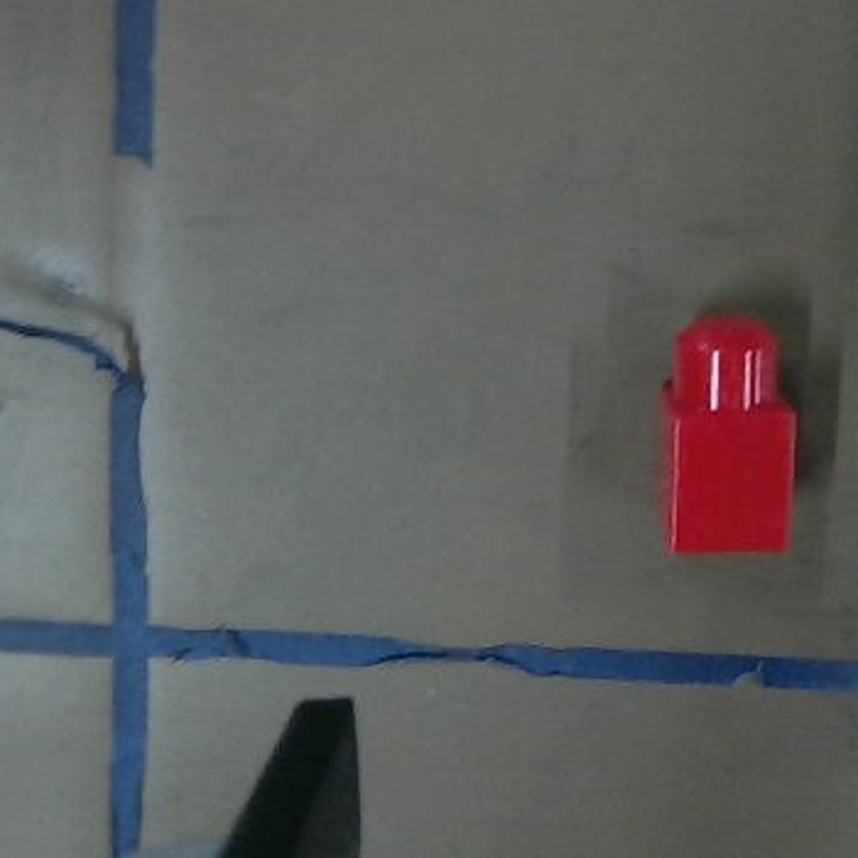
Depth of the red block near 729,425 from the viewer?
~0.285 m
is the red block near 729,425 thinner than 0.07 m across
Yes
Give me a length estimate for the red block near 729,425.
~0.059 m
